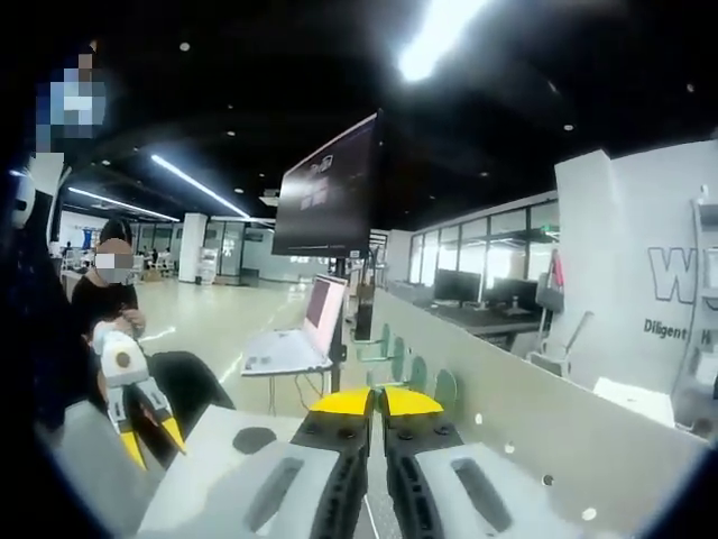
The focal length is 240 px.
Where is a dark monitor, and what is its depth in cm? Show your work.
Location: (460, 286)
Opposite edges: (456, 299), (458, 271)
Apparent span = √((458 - 456)² + (299 - 271)²) = 28 px
Actual span ≈ 33.4 cm
Depth = focal length × actual span / apparent span = 240 × 33.4 / 28 = 286.3 cm
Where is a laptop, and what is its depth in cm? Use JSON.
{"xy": [295, 350], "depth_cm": 70.4}
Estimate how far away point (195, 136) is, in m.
1.99
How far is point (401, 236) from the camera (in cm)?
489.8
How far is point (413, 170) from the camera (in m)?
3.21
